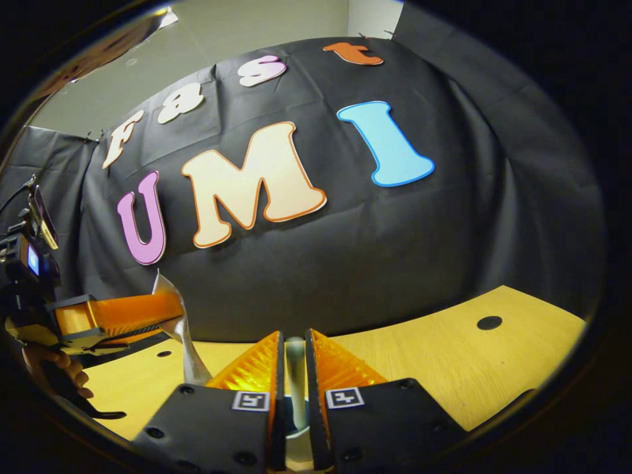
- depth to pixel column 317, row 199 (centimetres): 50.6
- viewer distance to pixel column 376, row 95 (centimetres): 49.8
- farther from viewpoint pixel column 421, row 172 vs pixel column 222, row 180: pixel column 222, row 180
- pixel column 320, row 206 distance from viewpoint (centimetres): 50.5
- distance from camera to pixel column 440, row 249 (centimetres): 44.8
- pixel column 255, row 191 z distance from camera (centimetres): 53.2
